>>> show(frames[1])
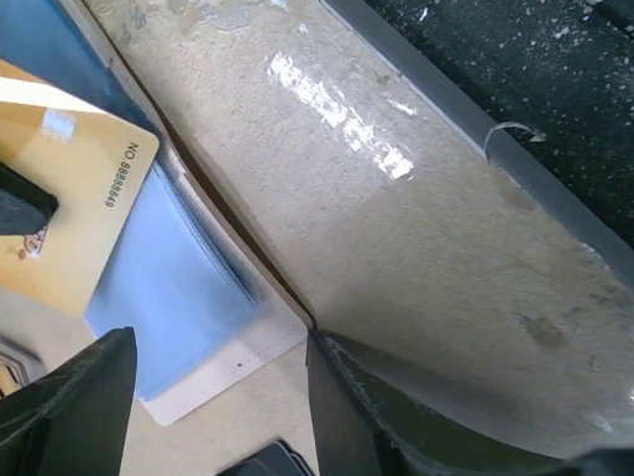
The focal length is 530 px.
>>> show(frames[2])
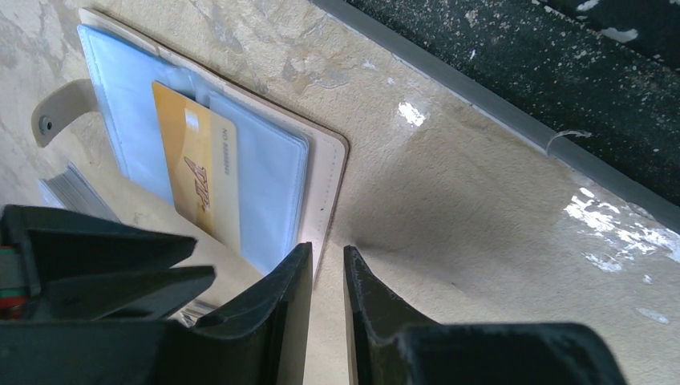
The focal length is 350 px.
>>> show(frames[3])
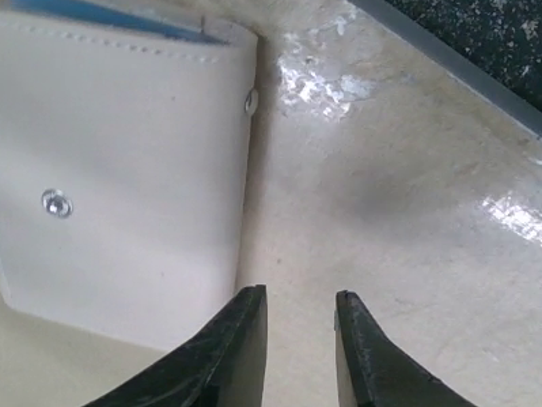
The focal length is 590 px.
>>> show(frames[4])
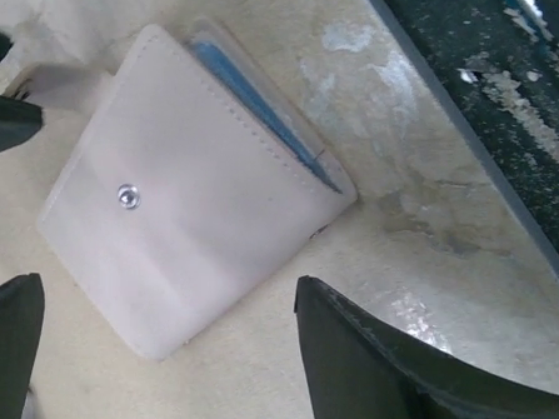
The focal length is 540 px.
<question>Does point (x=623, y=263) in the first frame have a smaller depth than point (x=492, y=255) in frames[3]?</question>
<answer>yes</answer>
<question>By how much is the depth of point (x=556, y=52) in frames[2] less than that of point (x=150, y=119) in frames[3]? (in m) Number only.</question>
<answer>0.051</answer>
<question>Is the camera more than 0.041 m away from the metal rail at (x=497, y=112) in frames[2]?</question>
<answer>yes</answer>
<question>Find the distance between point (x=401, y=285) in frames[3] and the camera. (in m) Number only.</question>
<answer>0.172</answer>
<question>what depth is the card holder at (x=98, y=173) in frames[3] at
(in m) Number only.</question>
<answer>0.161</answer>
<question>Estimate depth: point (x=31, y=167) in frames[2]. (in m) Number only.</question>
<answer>0.387</answer>
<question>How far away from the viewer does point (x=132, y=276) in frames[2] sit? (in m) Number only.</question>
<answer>0.160</answer>
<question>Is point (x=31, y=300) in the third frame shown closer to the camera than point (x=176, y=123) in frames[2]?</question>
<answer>no</answer>
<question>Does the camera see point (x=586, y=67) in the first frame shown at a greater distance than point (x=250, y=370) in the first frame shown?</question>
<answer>no</answer>
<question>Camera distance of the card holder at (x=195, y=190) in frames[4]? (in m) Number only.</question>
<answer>0.164</answer>
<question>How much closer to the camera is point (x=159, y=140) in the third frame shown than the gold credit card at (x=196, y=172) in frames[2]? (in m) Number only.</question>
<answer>0.027</answer>
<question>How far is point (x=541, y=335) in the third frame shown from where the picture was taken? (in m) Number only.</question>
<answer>0.163</answer>
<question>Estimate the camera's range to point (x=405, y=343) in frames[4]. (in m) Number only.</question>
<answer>0.101</answer>
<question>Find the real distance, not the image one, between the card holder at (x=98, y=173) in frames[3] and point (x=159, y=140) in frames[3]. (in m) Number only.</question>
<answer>0.022</answer>
